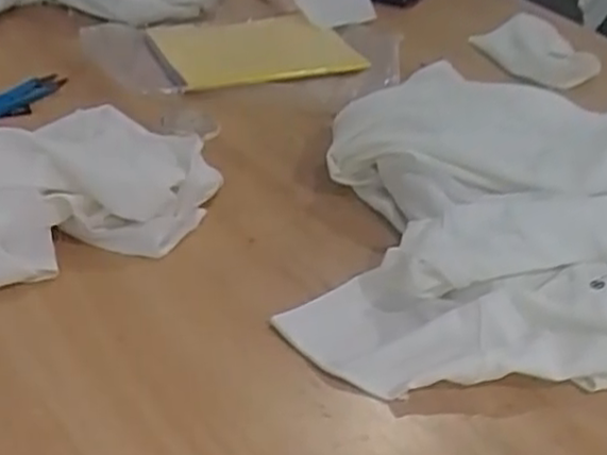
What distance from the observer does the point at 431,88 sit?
0.768 m

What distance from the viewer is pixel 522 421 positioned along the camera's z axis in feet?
1.763

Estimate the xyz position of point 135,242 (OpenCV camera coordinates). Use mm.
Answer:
(-146, 13, 632)

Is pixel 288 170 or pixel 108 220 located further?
pixel 288 170

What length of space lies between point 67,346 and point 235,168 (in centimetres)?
27.8

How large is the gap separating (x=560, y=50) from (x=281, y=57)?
0.370 metres

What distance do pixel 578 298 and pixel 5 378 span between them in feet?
1.424

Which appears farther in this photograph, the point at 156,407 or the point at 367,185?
the point at 367,185

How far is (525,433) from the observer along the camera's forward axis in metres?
0.529

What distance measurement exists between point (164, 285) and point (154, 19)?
0.550 m

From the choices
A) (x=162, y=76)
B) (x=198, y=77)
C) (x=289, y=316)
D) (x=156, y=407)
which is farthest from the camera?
(x=198, y=77)

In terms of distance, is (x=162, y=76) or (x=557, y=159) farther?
(x=162, y=76)

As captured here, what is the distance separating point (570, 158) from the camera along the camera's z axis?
717mm

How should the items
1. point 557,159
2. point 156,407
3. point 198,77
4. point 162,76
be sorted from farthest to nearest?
point 198,77 > point 162,76 > point 557,159 > point 156,407

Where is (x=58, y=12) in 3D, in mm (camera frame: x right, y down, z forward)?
(-344, -301, 1038)

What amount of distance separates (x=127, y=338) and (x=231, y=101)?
374 mm

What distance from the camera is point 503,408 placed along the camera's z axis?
544 millimetres

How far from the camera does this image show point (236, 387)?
20.81 inches

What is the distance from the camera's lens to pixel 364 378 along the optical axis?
54.2 centimetres

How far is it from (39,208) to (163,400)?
0.202 meters

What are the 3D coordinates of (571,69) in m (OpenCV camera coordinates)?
(0.346, -0.203, 0.995)

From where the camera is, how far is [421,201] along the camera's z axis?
69.8cm

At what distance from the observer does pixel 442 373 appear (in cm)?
54.8
